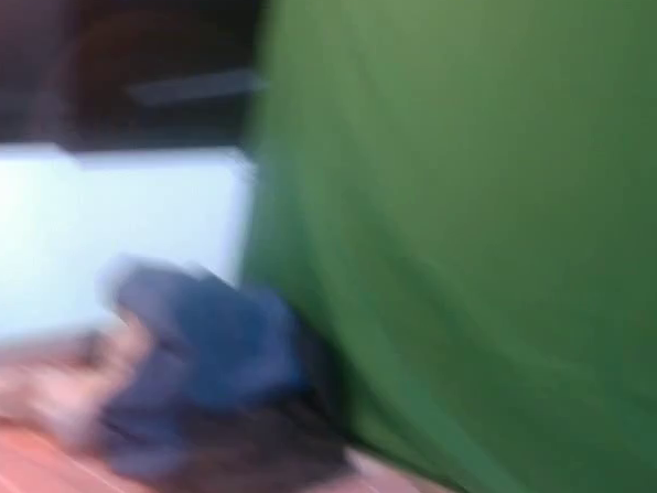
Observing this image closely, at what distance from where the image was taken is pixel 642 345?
2.558ft

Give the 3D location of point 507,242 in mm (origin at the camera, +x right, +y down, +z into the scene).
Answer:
(154, -4, 854)

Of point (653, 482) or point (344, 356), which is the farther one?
point (344, 356)

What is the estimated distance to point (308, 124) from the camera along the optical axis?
99.9 cm

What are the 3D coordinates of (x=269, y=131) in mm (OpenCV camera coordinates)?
(-58, -116, 1041)

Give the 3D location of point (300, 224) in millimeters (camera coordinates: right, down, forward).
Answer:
(-28, -22, 1029)

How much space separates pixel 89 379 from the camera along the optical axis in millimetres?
1021

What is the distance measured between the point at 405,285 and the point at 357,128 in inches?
6.07

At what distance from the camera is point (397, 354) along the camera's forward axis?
96.3 centimetres

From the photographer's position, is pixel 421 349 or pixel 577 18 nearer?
pixel 577 18

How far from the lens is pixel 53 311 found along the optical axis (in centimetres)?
132.0

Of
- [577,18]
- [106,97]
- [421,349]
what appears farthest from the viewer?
[106,97]

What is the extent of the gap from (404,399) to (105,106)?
0.581 m

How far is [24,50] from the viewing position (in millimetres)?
1269

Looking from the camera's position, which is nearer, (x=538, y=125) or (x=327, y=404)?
(x=538, y=125)

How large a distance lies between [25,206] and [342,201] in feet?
1.587

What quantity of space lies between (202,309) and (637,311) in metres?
0.432

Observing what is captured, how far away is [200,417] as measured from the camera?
1005mm

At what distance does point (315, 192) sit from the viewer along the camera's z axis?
100.5 centimetres

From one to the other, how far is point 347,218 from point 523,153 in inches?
8.44

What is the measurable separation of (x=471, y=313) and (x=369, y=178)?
16.4cm

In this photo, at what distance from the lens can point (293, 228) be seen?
1.036 m

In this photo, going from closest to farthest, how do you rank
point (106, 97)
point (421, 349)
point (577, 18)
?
point (577, 18), point (421, 349), point (106, 97)
